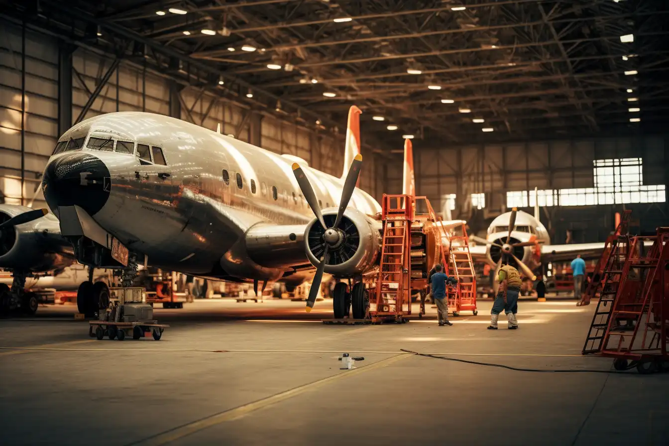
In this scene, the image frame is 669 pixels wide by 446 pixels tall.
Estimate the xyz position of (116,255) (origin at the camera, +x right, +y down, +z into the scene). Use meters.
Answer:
(-4.45, 0.65, 15.42)

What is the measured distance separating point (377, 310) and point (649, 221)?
44359mm

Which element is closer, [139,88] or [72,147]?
[72,147]

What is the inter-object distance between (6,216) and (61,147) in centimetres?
603

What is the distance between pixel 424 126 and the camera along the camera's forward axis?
60.8 meters

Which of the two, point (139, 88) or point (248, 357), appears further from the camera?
point (139, 88)

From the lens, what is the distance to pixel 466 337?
14.9 meters

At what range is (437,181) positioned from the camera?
2557 inches

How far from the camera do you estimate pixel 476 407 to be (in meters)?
7.08

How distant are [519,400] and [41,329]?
12.8 meters

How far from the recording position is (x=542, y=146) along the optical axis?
62188 millimetres

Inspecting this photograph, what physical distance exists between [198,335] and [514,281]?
7.13m

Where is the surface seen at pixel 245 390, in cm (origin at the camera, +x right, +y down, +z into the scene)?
(-96, 180, 816)

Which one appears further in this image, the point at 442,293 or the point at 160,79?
the point at 160,79

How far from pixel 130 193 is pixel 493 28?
2325 cm

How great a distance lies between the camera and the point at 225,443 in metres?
5.62

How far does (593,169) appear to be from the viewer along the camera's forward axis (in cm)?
6025

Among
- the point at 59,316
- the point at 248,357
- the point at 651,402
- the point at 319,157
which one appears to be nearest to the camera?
the point at 651,402

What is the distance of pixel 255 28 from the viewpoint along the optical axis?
34.3 m

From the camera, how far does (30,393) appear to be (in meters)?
7.94

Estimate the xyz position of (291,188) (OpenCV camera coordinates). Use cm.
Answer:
(-126, -102, 2242)

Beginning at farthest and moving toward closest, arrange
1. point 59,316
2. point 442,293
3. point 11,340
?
point 59,316 → point 442,293 → point 11,340

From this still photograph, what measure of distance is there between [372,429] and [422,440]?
0.54 metres
